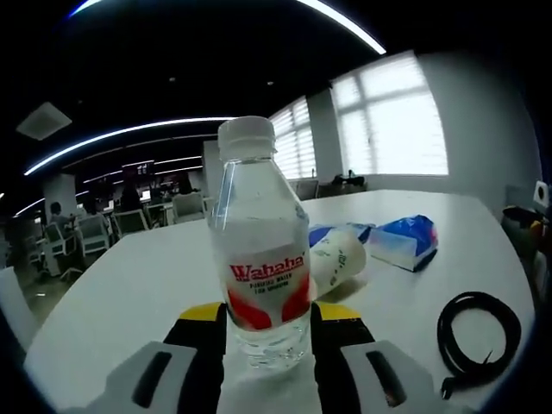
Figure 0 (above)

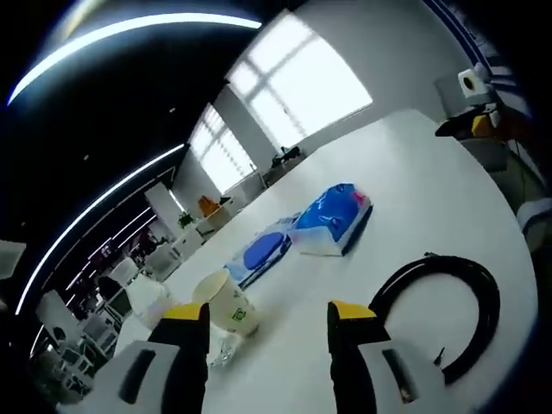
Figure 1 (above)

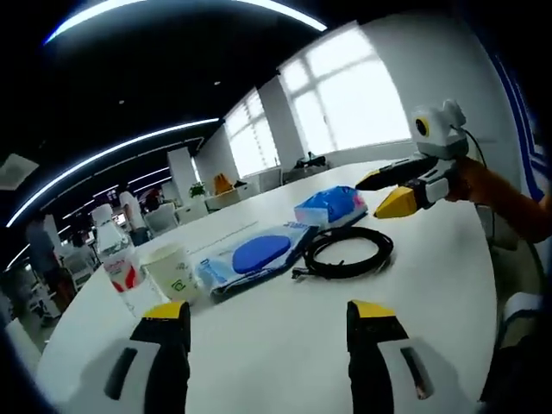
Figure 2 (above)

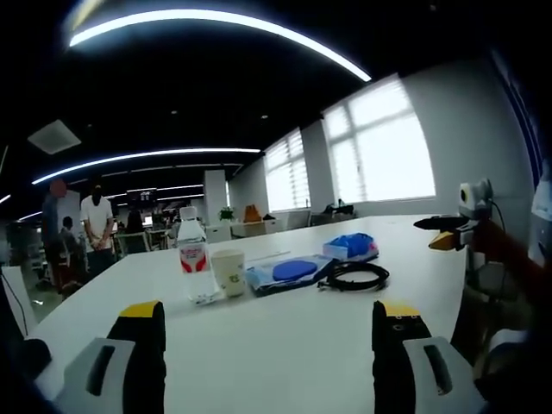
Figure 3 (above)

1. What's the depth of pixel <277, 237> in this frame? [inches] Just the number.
44.0
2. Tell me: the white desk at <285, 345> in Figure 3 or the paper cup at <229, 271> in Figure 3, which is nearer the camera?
white desk
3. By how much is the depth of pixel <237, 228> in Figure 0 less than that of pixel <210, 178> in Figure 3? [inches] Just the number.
221.4
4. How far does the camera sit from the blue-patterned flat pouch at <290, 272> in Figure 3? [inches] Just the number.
15.4
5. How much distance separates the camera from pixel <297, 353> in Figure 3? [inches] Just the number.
6.2
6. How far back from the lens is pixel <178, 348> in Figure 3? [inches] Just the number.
6.4
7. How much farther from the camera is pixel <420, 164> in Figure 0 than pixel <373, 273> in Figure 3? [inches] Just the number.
60.5
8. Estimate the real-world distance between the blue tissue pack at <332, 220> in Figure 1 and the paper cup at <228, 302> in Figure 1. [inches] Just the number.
7.0
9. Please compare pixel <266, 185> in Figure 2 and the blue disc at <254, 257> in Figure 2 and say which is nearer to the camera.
blue disc at <254, 257> in Figure 2
